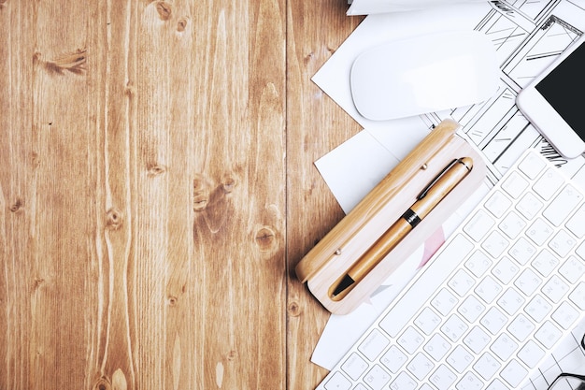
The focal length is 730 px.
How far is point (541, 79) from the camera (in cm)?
56.1
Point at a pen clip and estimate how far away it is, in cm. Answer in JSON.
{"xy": [436, 179], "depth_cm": 54.3}
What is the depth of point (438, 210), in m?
0.545
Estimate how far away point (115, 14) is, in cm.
57.4
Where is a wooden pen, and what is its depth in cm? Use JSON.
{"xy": [406, 223], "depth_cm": 54.3}
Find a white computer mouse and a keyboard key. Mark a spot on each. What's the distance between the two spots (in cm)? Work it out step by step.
White computer mouse: at (423, 74), depth ≈ 54.4 cm
Keyboard key: at (427, 283), depth ≈ 56.6 cm
Difference in the image plane ≈ 15.9 cm
Depth difference = 56.6 − 54.4 = 2.2 cm
Total distance = √(difference in the image plane² + depth difference²) = √(15.9² + 2.2²) = 16.1 cm
